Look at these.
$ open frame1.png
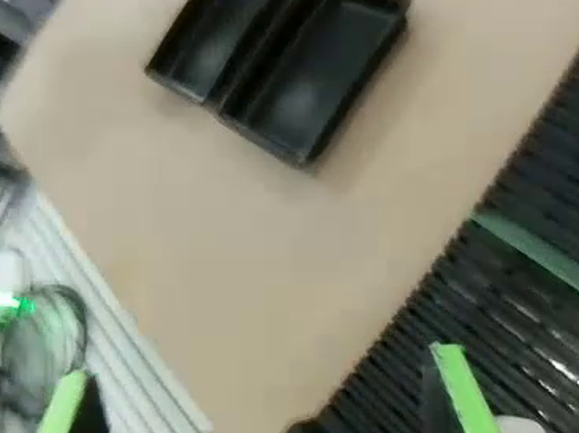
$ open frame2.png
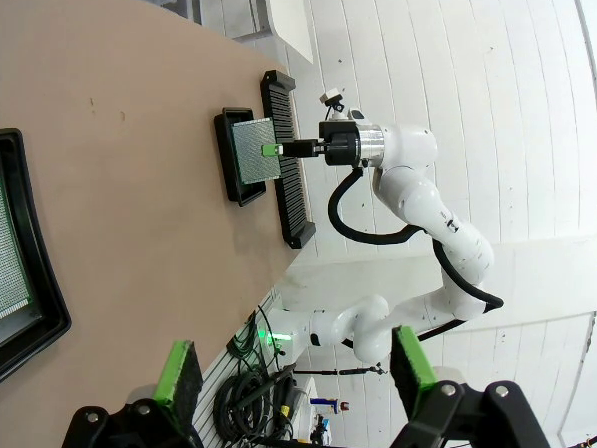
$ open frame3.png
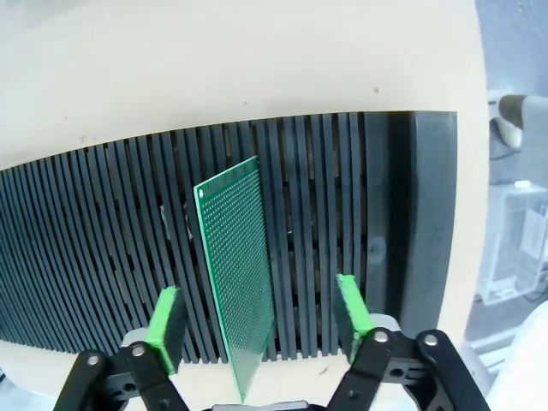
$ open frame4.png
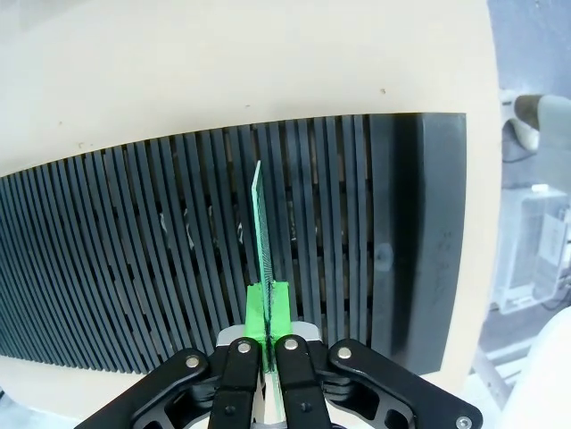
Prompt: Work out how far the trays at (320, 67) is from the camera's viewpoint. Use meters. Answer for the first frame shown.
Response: 0.550

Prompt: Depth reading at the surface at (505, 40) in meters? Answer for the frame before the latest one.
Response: 0.903

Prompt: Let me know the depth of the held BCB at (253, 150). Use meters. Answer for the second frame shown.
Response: 0.683

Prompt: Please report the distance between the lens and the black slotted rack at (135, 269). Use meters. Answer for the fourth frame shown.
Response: 0.197

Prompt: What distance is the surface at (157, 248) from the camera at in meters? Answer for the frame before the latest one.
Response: 0.196

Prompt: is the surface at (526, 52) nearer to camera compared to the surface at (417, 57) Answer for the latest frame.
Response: No.

